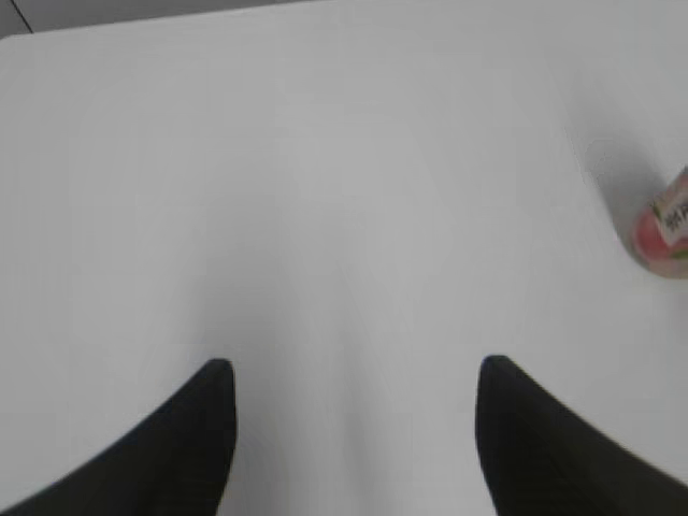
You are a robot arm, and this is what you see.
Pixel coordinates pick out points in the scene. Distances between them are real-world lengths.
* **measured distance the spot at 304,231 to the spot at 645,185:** 29.8 centimetres
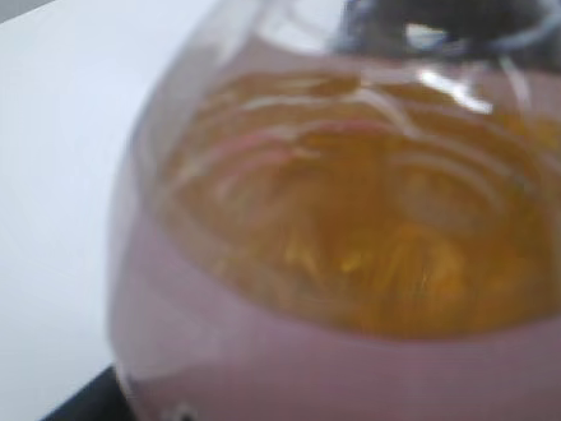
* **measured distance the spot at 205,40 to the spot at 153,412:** 33.1 centimetres
